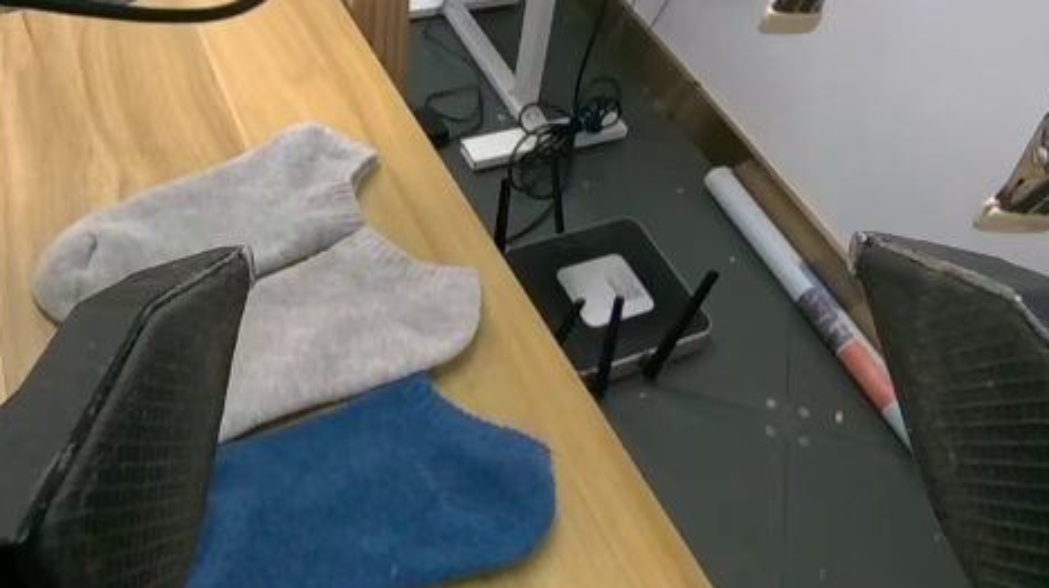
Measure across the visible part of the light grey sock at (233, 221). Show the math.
True size ≈ 18.3 cm
Edge pixels: (42, 305), (373, 160)
Size in the image = sqrt((373 - 42)^2 + (305 - 160)^2) = 361 px
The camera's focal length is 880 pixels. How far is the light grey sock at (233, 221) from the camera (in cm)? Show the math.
Distance from the camera = focal length * true size / size in the image = 880 * 18.3 / 361 = 44.6 cm
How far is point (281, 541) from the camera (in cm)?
33.2
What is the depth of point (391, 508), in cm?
35.1
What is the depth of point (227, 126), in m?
0.526
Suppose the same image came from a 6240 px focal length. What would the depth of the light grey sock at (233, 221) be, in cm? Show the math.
Distance from the camera = focal length * true size / size in the image = 6240 * 18.3 / 361 = 316.3 cm
